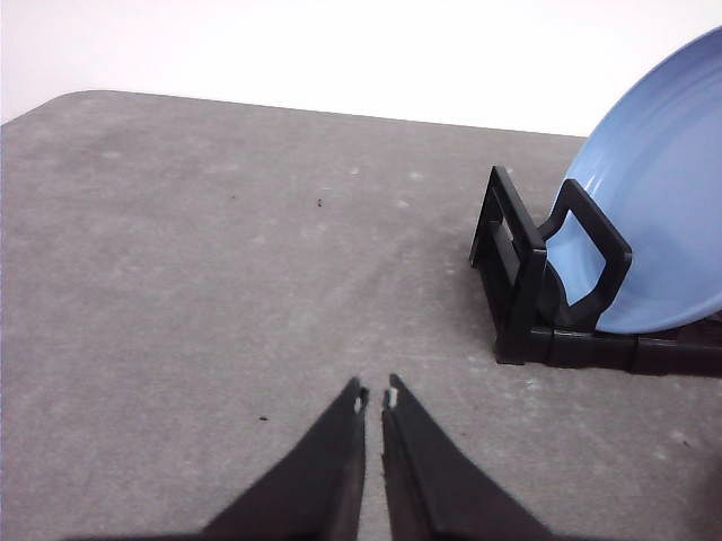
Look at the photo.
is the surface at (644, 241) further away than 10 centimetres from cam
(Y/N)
Y

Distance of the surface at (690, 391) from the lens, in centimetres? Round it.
30 centimetres

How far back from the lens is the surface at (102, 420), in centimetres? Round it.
24 centimetres

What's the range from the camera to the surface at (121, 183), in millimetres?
460 millimetres

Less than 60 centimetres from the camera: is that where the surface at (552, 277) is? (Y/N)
Y

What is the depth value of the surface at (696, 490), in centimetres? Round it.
24 centimetres

